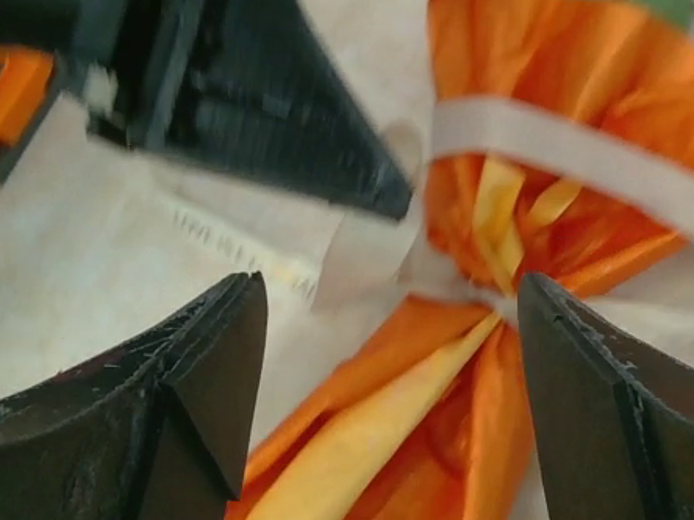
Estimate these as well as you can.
Operator: Which image half, left or right, should the arm drop a lid in so it shares a side with the cream ribbon at column 494, row 135?
Robot: right
Operator: When listing objects in order starting from the image's right edge, does the cream ribbon at column 494, row 135 come before or after the gripper?
Robot: before
